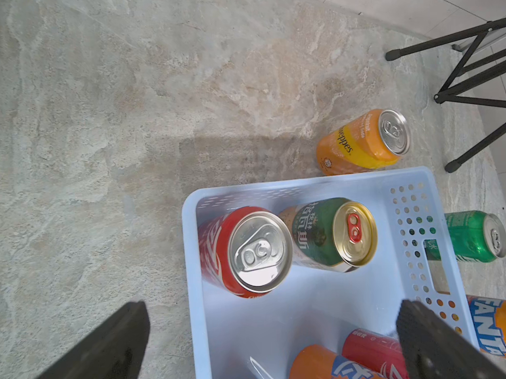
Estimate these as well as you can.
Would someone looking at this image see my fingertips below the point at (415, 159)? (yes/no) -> Yes.
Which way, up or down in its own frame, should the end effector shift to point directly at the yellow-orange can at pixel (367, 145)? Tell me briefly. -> You'd move down.
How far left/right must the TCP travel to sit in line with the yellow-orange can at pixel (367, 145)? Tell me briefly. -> About 10.5 centimetres right.
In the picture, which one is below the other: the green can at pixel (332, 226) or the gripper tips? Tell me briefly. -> The gripper tips appear below the green can at pixel (332, 226) in the picture.
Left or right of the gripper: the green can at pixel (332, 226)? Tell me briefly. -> Easy: right.
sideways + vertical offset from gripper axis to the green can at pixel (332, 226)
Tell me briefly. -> Go 5.0 centimetres right and 6.8 centimetres down.
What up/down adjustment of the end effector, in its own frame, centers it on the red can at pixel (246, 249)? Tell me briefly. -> The gripper should go 5.4 centimetres down.
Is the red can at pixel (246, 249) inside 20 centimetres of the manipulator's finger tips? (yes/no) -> yes
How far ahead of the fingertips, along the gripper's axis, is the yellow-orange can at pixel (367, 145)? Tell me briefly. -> 21.4 centimetres in the pointing direction.
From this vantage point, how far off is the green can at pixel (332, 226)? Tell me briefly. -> 23.3 centimetres, roughly.
